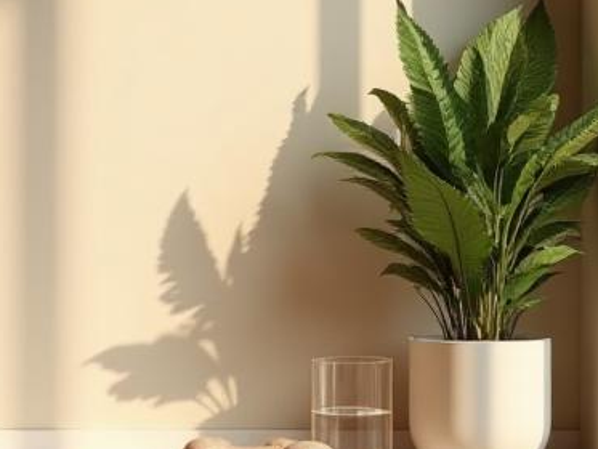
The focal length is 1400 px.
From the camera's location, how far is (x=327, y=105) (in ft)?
10.8

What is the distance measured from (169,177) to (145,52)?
30 centimetres

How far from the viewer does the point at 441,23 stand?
333 cm

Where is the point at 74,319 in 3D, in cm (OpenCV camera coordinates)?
(-52, 22, 325)

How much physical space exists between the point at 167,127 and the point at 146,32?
230mm

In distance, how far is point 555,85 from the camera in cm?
334

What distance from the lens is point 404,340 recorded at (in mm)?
3298

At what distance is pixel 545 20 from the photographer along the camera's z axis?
3137 millimetres

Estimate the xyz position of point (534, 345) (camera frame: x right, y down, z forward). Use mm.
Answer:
(489, 252, 2994)

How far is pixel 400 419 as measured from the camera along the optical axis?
3308 millimetres

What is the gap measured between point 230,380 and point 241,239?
0.33 meters

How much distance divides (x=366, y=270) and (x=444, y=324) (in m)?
0.29

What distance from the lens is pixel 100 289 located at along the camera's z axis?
325cm

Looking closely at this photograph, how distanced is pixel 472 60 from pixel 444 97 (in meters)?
0.17

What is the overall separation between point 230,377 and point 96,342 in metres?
0.32

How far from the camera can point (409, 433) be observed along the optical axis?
3277mm

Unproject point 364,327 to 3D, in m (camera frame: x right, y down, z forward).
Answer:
(0.15, 0.24, 3.29)

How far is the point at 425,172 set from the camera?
284cm
